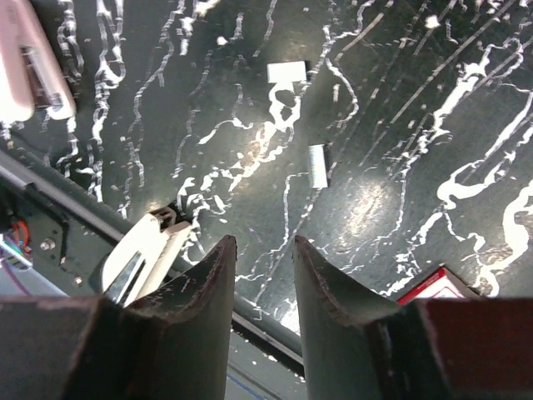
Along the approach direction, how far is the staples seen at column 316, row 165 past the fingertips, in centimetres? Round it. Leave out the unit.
9
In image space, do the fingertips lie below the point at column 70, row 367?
Nope
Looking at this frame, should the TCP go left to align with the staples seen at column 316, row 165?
Nope
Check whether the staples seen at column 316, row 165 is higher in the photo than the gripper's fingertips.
Yep
